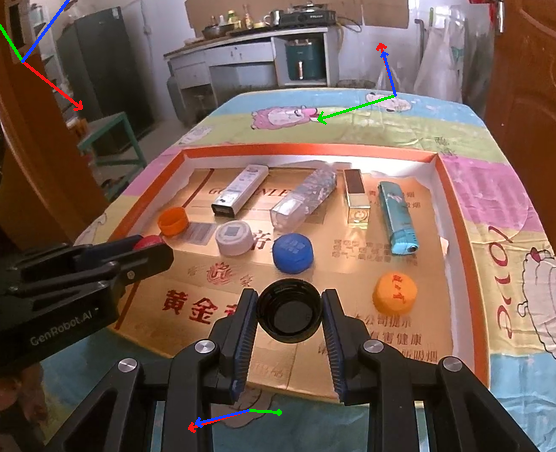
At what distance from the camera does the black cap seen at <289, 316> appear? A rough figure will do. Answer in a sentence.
The range from the camera to the black cap seen at <289, 316> is 0.11 m.

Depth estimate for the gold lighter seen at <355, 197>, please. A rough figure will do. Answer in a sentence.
As far as I can tell, the gold lighter seen at <355, 197> is 0.21 m from the camera.

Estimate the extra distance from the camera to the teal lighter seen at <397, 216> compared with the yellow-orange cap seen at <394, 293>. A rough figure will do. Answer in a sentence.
With the yellow-orange cap seen at <394, 293> set to zero depth, the teal lighter seen at <397, 216> sits at 0.05 m.

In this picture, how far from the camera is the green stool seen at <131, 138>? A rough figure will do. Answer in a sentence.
The distance between the lens and the green stool seen at <131, 138> is 1.39 m.

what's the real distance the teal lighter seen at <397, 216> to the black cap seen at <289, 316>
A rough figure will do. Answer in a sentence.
The Euclidean distance from the teal lighter seen at <397, 216> to the black cap seen at <289, 316> measures 0.13 m.

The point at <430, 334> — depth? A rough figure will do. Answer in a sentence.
The point at <430, 334> has a depth from the camera of 0.14 m.

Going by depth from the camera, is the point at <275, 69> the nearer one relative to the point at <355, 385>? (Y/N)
N

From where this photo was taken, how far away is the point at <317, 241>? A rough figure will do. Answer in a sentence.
The distance between the camera and the point at <317, 241> comes out to 0.20 m.

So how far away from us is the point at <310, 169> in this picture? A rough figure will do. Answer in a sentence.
The camera sees the point at <310, 169> at a depth of 0.28 m.

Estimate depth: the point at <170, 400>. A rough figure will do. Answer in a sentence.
Along the camera's viewing axis, the point at <170, 400> is 0.05 m out.

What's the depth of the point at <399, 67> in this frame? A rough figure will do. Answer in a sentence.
The estimated depth of the point at <399, 67> from the camera is 1.07 m.

